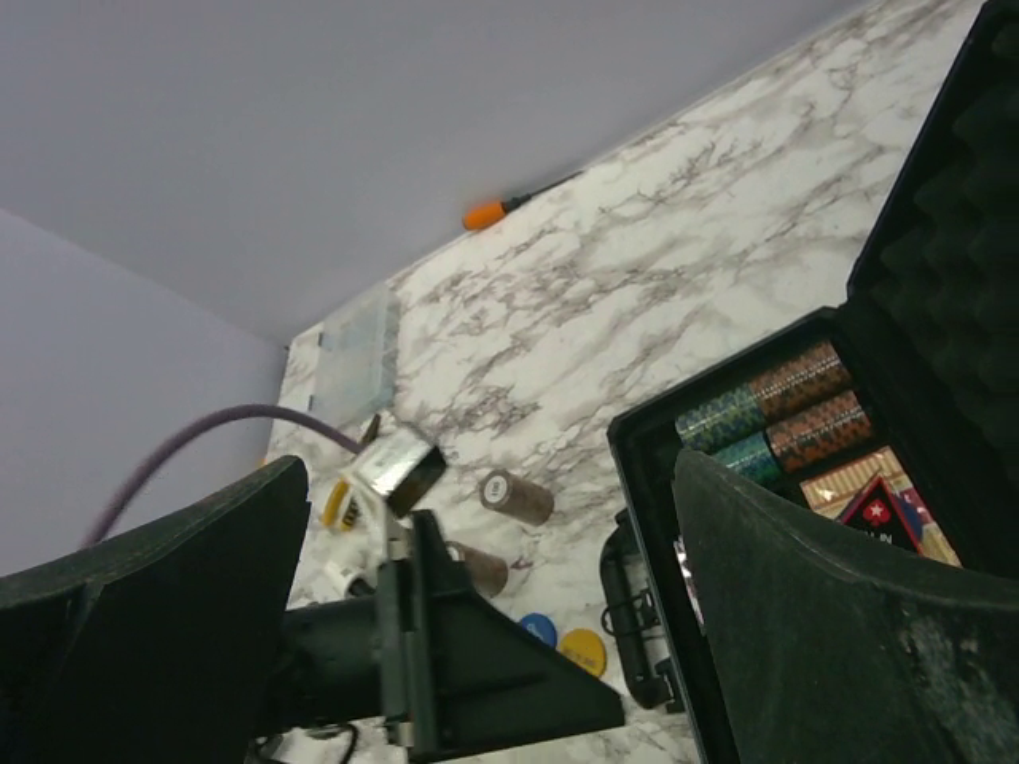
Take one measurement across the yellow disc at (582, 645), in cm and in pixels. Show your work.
Actual span: about 4.2 cm
Edges: (566, 635), (605, 661)
Span in pixels = sqrt((605 - 566)^2 + (661 - 635)^2) = 47 px
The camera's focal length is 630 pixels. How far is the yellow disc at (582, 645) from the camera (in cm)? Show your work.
Distance from the camera = focal length * actual span / span in pixels = 630 * 4.2 / 47 = 56.3 cm
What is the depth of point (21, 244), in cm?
87.1
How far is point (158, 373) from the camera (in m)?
0.972
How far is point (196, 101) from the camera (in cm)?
74.2
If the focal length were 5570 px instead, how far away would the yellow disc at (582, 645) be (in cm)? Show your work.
Distance from the camera = focal length * actual span / span in pixels = 5570 * 4.2 / 47 = 497.7 cm
